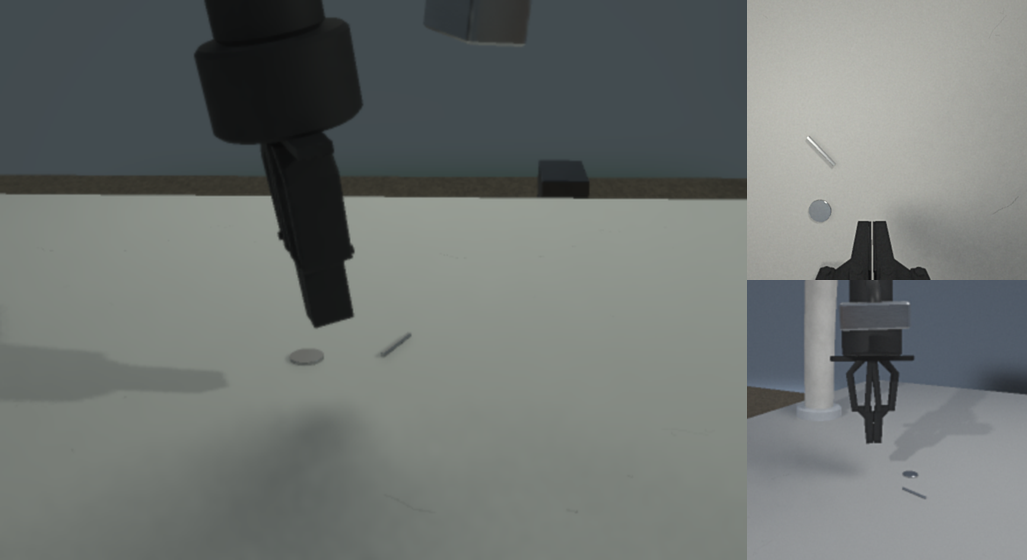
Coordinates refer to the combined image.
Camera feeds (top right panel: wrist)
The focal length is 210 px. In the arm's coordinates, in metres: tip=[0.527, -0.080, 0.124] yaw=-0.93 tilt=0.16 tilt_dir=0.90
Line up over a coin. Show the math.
Coin: at (819, 210)
Where the gripper would land: (874, 207)
Offset right in the picture ≈ -0.049 m
Offset up in the picture ≈ -0.002 m
Picture right, in the arm's axes = (cos(yaw), sin(yaw)) = (cos(-0.93), sin(-0.93)) = (0.598, -0.802)
Picture up, in the arm's axes = (-sin(yaw), cos(yaw)) = (0.802, 0.598)
Move = offset right × picture right + offset up × picture up = -0.049 × (0.598, -0.802) + (-0.002) × (0.802, 0.598) = (-0.031, 0.038) m
Goal = tip + move = (0.527, -0.080) + (-0.031, 0.038) = (0.496, -0.042) m
Distance to move = √((-0.031)² + 0.038²) = 0.049 m
Lined up before the move (within 0.02 m)? 0.049 ≥ 0.02, so no
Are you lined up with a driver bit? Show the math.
Driver bit: at (821, 150)
Where the gripper would land: (874, 207)
Offset right in the picture ≈ -0.046 m
Offset up in the picture ≈ 0.053 m
Picture right, in the arm's axes = (cos(yaw), sin(yaw)) = (cos(-0.93), sin(-0.93)) = (0.598, -0.802)
Picture up, in the arm's axes = (-sin(yaw), cos(yaw)) = (0.802, 0.598)
Move = offset right × picture right + offset up × picture up = -0.046 × (0.598, -0.802) + 0.053 × (0.802, 0.598) = (0.015, 0.069) m
Goal = tip + move = (0.527, -0.080) + (0.015, 0.069) = (0.542, -0.011) m
Distance to move = √(0.015² + 0.069²) = 0.071 m
Lined up (within 0.02 m)? 0.071 ≥ 0.02, so no
